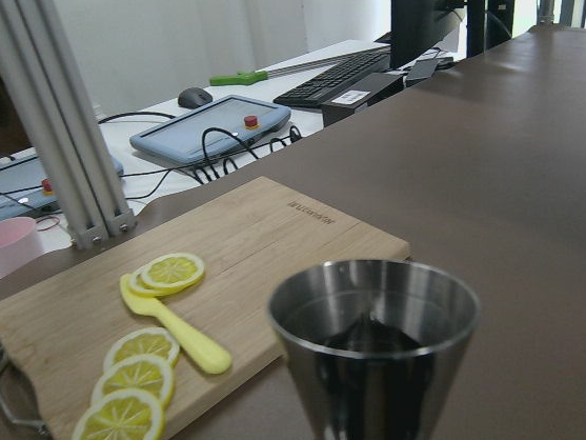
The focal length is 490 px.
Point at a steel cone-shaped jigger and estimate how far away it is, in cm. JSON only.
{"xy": [375, 333], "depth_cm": 14.0}
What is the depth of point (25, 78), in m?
0.450
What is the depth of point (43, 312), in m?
0.432
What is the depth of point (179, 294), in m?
0.438
